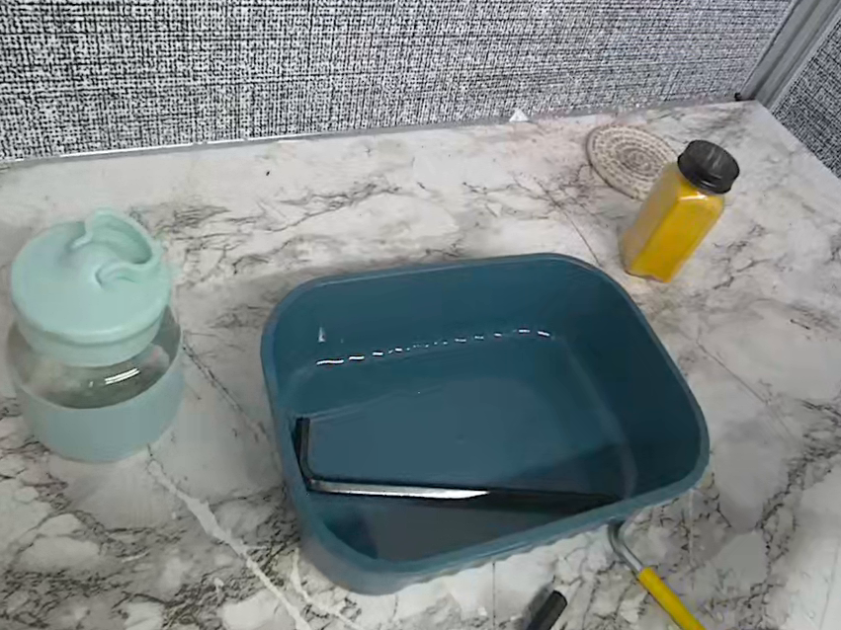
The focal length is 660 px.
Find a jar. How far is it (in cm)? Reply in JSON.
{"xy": [94, 346], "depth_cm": 28.5}
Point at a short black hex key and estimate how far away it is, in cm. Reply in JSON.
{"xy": [548, 609], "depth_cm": 34.9}
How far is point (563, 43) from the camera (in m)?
0.65
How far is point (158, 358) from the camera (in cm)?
31.8
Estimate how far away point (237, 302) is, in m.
0.43
